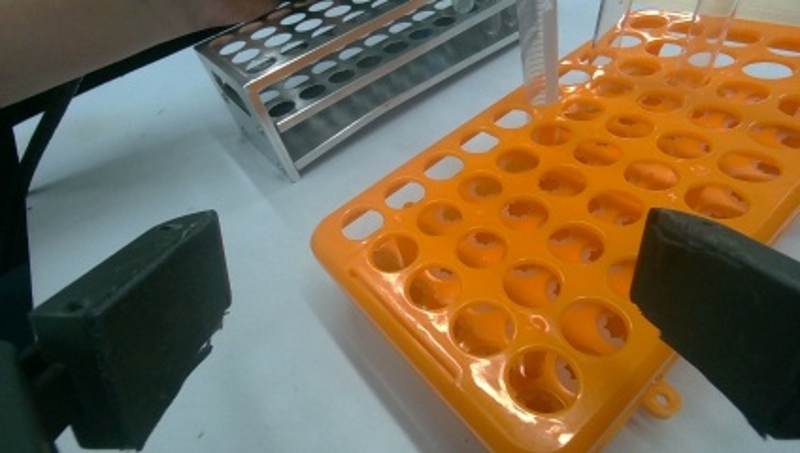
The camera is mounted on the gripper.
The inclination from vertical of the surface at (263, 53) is 88°.
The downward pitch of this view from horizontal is 46°.
